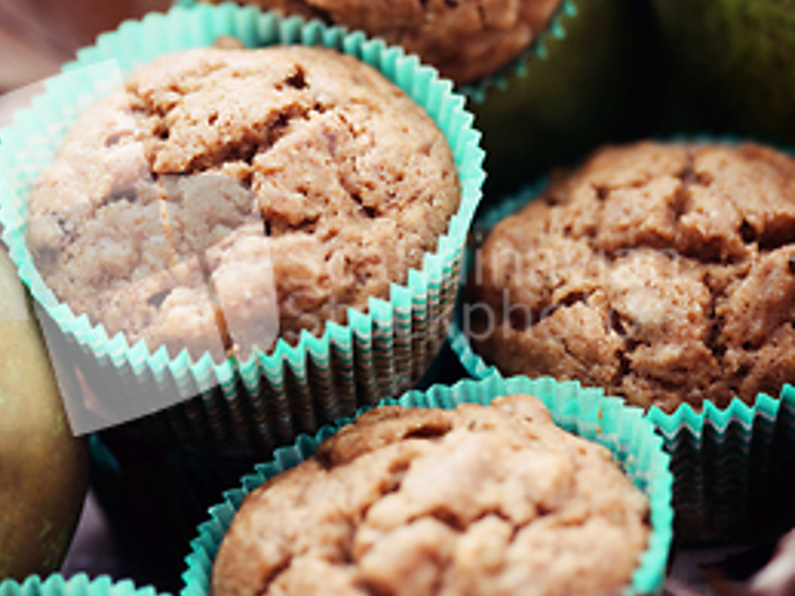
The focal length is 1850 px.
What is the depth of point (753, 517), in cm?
30.1
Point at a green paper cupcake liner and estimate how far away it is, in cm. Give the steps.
Position in the image: (286, 367)
Endpoints: (78, 59), (379, 397)
Span in the image = √((379 - 78)² + (397 - 59)²) = 453 px
Real span ≈ 6.7 cm
Distance from the camera = focal length × real span / span in the image = 1850 × 6.7 / 453 = 27.4 cm
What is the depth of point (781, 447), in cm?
28.8
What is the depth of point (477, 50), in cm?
30.0
